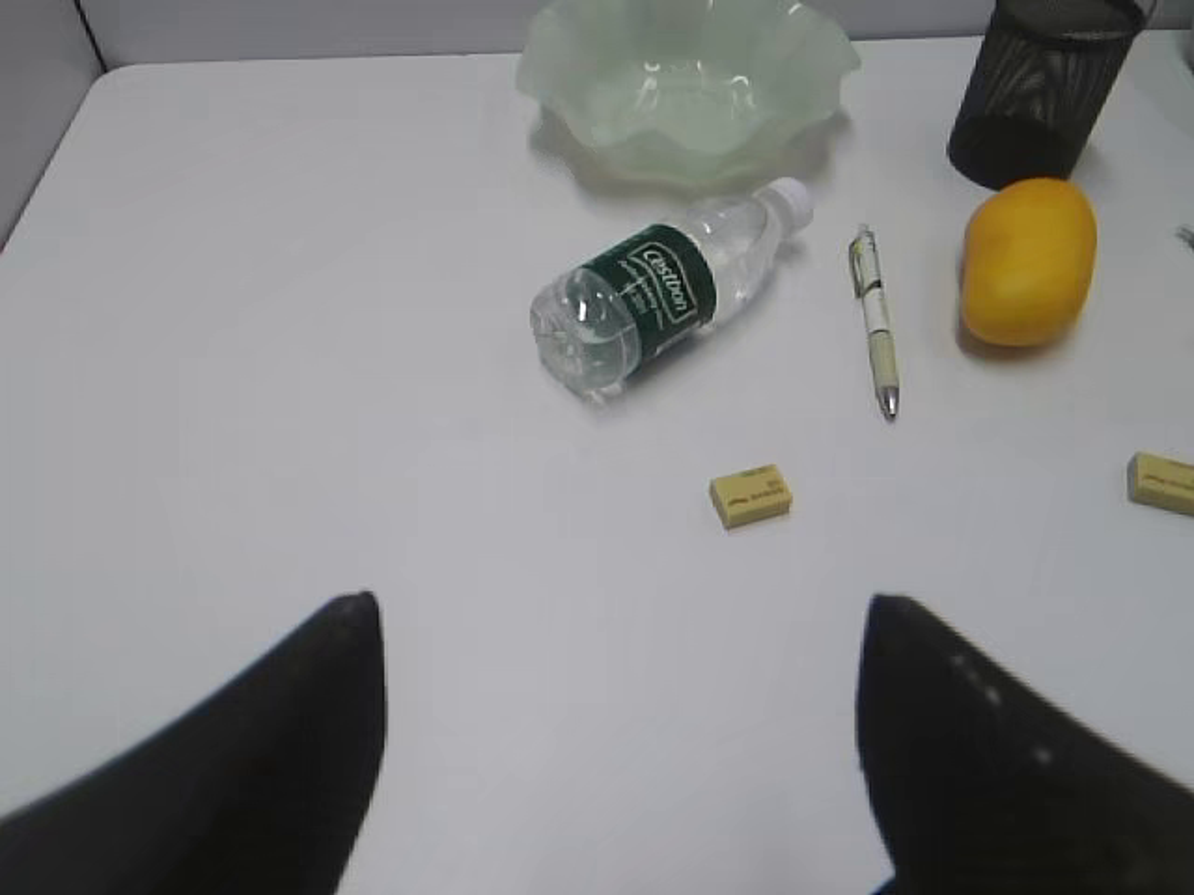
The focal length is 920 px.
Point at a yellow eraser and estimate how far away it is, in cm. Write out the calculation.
Location: (752, 495)
Opposite edges: (715, 505), (785, 486)
Size in the image = sqrt((785 - 715)^2 + (505 - 486)^2) = 73 px
Physical size: about 3.3 cm
Depth = focal length * physical size / size in the image = 920 * 3.3 / 73 = 41.6 cm
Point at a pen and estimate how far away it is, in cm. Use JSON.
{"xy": [864, 256], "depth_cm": 52.1}
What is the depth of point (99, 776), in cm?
7.7
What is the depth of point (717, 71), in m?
0.64
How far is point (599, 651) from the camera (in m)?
0.37
